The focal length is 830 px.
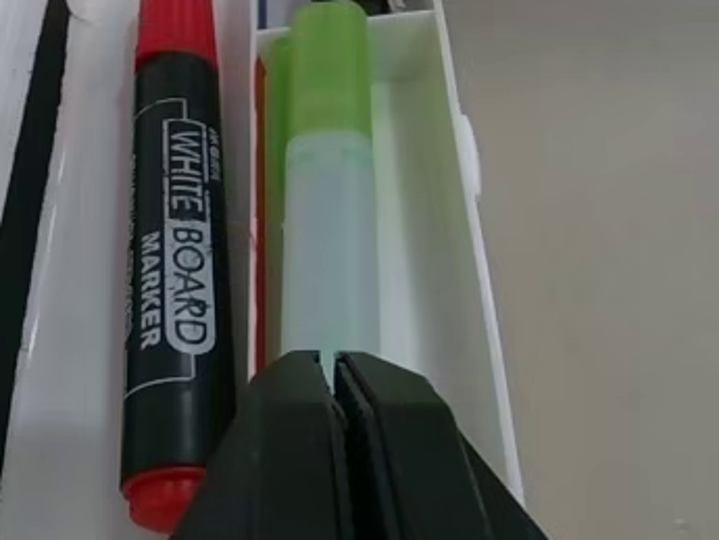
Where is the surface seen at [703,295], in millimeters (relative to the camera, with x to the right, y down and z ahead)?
(58, 5, 146)

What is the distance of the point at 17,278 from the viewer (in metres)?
0.143

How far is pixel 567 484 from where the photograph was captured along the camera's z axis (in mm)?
128

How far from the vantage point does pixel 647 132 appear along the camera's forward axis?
0.545ft

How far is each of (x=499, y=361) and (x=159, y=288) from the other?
56 millimetres

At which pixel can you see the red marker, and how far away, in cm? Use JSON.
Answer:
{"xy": [171, 249], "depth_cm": 13.3}

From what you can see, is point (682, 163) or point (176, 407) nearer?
point (176, 407)

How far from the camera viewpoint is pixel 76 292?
0.486 feet

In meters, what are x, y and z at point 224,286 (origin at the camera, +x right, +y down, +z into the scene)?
(-0.022, 0.003, 0.133)

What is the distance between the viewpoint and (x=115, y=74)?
179 mm

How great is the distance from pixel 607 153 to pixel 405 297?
0.166ft

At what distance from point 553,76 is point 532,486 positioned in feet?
0.290

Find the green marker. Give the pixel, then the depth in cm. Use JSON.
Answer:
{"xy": [321, 192], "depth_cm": 13.2}

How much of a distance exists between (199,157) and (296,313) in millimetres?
41

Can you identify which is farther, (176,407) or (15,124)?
(15,124)

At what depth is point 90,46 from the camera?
0.184 m

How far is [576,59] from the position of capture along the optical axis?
0.178 metres

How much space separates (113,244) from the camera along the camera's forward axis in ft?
0.505
